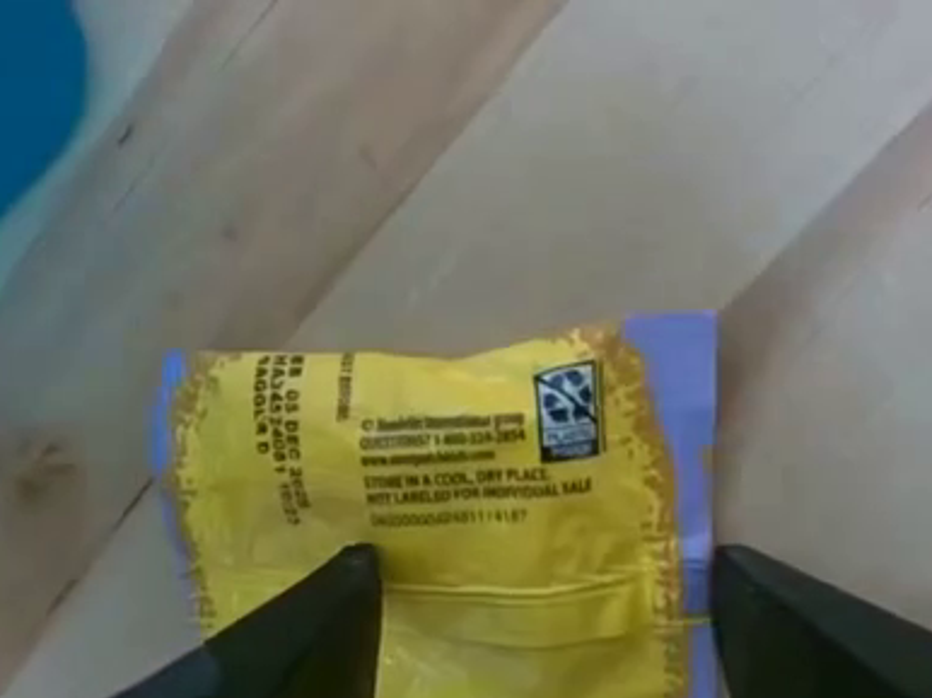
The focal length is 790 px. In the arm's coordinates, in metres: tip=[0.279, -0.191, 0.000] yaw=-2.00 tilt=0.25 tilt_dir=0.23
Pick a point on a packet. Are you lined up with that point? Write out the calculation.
Packet: pixel (450, 602)
Spot straight below the gripper: (551, 572)
Offset right in the image ≈ -0.014 m
Offset up in the image ≈ -0.004 m
Image right, in the arm's axes = (cos(yaw), sin(yaw)) = (cos(-2.00), sin(-2.00)) = (-0.416, -0.909)
Image up, in the arm's axes = (-sin(yaw), cos(yaw)) = (0.909, -0.416)
Move = offset right · image right + offset up · image up = -0.014 · (-0.416, -0.909) + (-0.004) · (0.909, -0.416) = (0.002, 0.014) m
New position = tip + move = (0.279, -0.191) + (0.002, 0.014) = (0.281, -0.177) m
Length of the move = √(0.002² + 0.014²) = 0.014 m
Lined up (within 0.02 m)? 0.014 < 0.02, so yes
